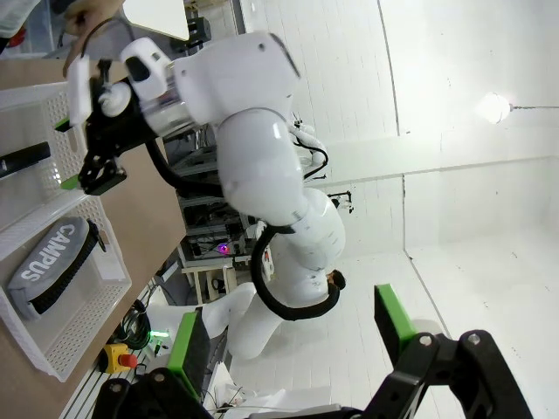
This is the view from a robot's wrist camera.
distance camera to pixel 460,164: 3.8 m
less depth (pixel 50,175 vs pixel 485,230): pixel 50,175
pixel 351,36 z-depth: 3.3 m
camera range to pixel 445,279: 3.6 m
